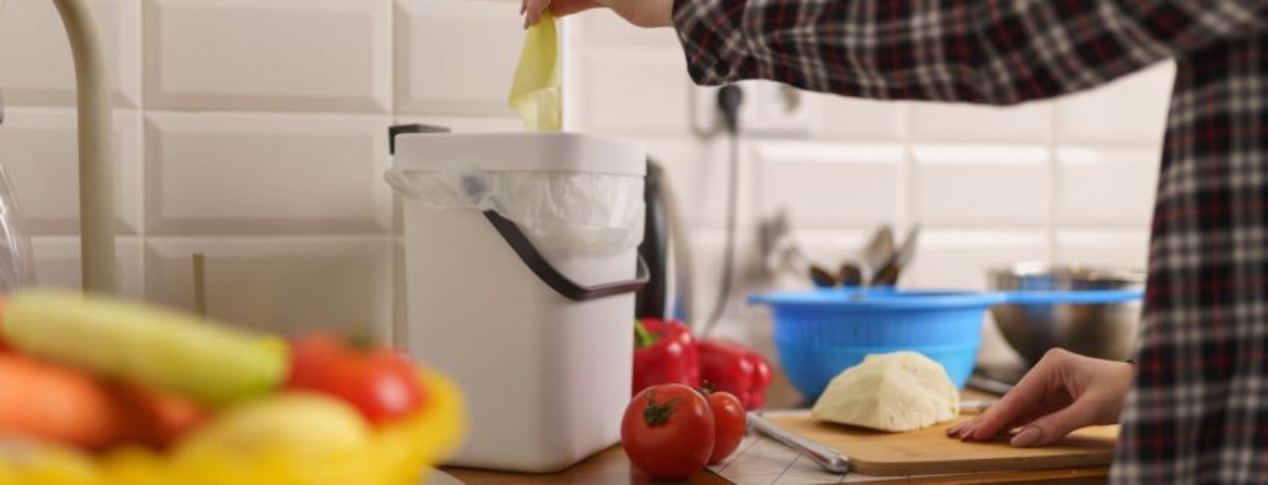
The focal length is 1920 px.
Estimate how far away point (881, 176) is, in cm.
200.8
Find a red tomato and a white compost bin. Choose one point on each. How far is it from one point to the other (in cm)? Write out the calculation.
Red tomato: at (357, 377), depth ≈ 86.1 cm
White compost bin: at (523, 286), depth ≈ 136.2 cm
Difference in the image plane ≈ 5.4 cm
Depth difference = 136.2 - 86.1 = 50.1 cm
Total distance = sqrt(difference in the image plane^2 + depth difference^2) = sqrt(5.4^2 + 50.1^2) = 50.4 cm
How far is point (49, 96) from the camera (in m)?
1.538
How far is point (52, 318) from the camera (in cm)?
84.9
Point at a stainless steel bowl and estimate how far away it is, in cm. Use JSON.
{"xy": [1067, 317], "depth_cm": 176.4}
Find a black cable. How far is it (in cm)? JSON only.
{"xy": [733, 197], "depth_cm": 194.3}
